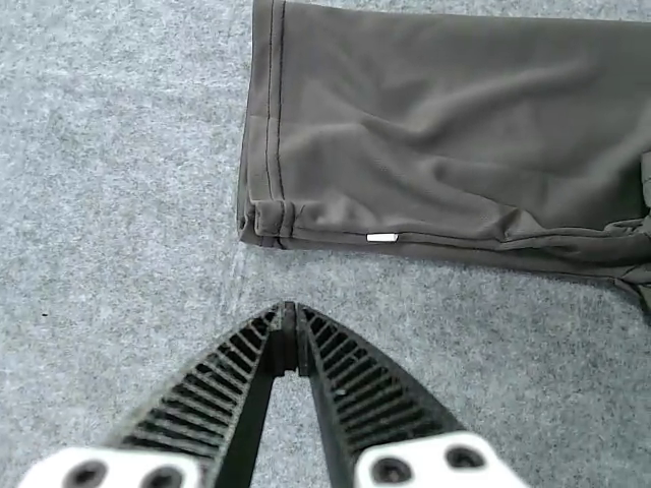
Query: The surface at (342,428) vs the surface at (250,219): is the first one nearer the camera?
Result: yes
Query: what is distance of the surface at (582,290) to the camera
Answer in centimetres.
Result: roughly 23.7 cm
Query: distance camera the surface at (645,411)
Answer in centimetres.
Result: roughly 22.2 cm
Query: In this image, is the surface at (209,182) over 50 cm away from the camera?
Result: no
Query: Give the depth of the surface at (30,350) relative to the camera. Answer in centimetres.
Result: roughly 26.5 cm
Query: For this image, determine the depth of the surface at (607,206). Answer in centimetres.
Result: roughly 24.2 cm
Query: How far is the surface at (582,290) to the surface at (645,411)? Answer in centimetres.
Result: roughly 6.3 cm
